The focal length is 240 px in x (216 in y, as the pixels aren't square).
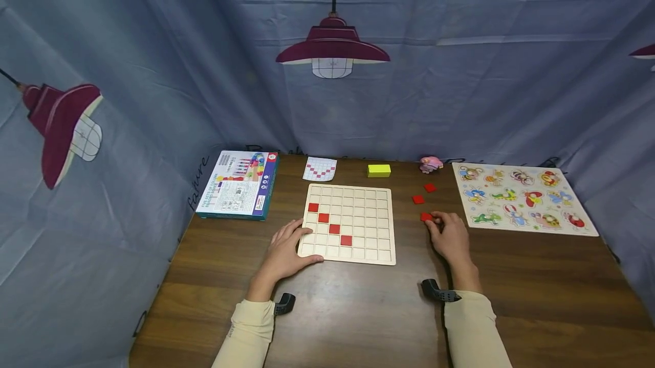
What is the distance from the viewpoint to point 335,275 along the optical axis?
53.4cm

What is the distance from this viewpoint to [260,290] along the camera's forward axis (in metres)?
0.46

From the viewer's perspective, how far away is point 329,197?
2.135 feet

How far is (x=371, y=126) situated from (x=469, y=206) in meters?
0.35

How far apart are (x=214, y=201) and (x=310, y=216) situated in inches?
9.70

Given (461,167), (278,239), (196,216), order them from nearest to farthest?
(278,239) → (196,216) → (461,167)

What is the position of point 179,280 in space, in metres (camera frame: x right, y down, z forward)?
(-0.316, 0.235, 0.532)

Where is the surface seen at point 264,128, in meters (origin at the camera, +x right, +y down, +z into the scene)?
(-0.158, -0.169, 0.659)

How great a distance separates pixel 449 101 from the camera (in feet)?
1.70

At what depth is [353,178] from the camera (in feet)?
2.25

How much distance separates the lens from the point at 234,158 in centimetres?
69.1

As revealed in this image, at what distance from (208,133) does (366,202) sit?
480 millimetres

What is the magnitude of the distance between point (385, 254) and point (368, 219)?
0.330 ft

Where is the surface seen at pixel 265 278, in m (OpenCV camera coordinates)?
(-0.112, 0.205, 0.473)

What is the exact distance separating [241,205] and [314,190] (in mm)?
195

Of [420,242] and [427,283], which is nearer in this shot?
[427,283]

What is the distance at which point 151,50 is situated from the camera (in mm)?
429

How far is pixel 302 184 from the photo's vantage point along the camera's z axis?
2.226ft

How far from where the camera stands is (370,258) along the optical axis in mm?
550

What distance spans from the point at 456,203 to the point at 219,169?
648mm

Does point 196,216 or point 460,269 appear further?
point 196,216

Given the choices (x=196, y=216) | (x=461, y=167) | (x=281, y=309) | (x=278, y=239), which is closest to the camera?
(x=281, y=309)

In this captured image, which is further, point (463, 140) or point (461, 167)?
point (461, 167)
